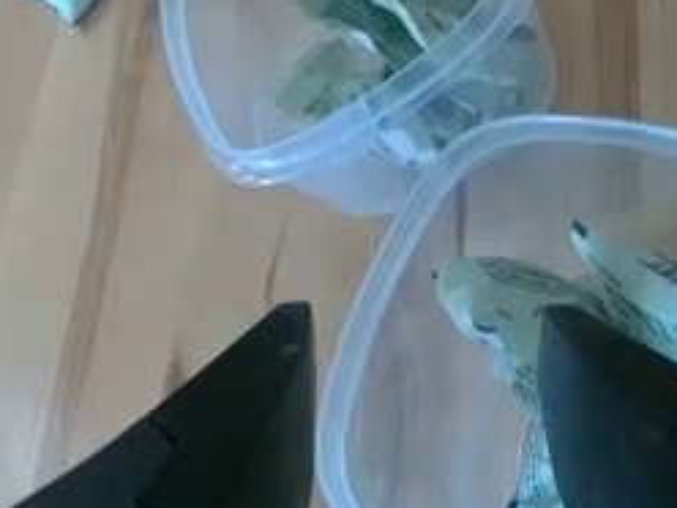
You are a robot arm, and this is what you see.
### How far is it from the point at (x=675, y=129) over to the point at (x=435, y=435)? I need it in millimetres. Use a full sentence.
Going straight from the point at (x=675, y=129) to the point at (x=435, y=435) covers 89mm.

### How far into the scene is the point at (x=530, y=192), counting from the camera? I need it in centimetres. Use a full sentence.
Measured from the camera, the point at (x=530, y=192) is 21.4cm away.

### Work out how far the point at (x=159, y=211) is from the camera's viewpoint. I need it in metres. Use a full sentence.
The point at (x=159, y=211) is at a depth of 0.277m.

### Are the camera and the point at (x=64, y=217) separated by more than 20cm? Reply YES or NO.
YES.

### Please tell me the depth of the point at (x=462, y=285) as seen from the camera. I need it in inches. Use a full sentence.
The point at (x=462, y=285) has a depth from the camera of 6.3in.

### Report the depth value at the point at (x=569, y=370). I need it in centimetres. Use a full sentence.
From the lens, the point at (x=569, y=370) is about 9.4cm away.

